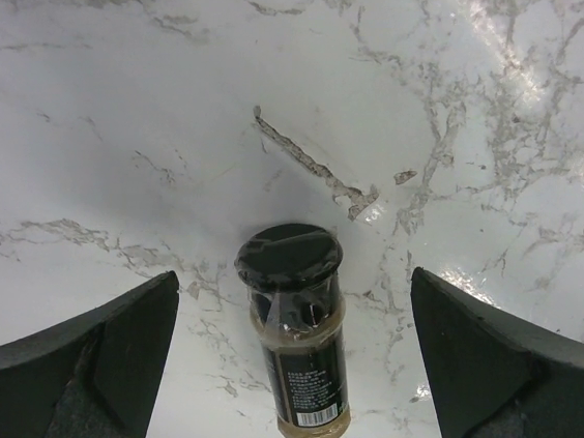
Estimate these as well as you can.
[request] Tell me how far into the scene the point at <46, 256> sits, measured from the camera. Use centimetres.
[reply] 18
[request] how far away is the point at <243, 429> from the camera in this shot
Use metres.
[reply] 0.24
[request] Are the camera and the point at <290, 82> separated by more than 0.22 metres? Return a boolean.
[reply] false
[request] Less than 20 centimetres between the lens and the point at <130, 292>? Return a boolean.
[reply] true
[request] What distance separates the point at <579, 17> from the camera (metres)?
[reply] 0.14
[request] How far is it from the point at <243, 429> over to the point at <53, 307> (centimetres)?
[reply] 13
